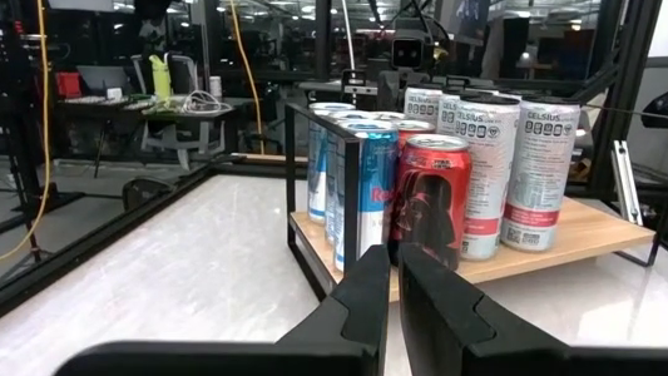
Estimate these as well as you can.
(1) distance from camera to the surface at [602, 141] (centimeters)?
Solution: 69 centimeters.
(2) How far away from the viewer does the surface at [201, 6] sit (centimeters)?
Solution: 331 centimeters.
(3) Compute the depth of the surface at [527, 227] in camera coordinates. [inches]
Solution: 16 inches.
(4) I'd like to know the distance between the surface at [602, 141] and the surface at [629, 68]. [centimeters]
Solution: 13 centimeters.
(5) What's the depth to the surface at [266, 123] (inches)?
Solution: 138 inches.
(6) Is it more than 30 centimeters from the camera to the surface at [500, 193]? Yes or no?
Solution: Yes.
